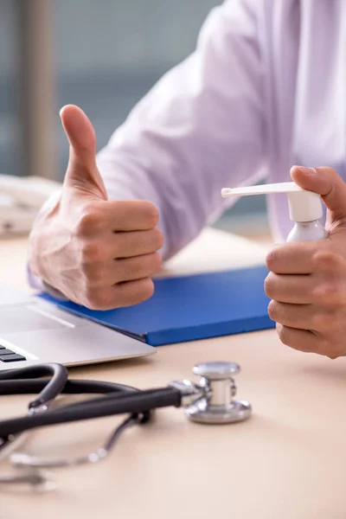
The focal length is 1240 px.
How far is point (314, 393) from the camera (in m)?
1.003
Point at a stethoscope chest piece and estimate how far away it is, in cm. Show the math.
Location: (217, 395)
Edges: (214, 362), (220, 423)
Size in pixels = √((220 - 214)² + (423 - 362)²) = 61 px
True size ≈ 4.7 cm
Distance = focal length · true size / size in pixels = 1240 · 4.7 / 61 = 95.5 cm
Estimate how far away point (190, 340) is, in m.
1.146
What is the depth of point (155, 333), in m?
1.132
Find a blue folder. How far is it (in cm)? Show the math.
Location: (190, 308)
Edges: (40, 296), (268, 299)
Size in pixels = √((268 - 40)² + (299 - 296)²) = 228 px
True size ≈ 22.2 cm
Distance = focal length · true size / size in pixels = 1240 · 22.2 / 228 = 120.7 cm
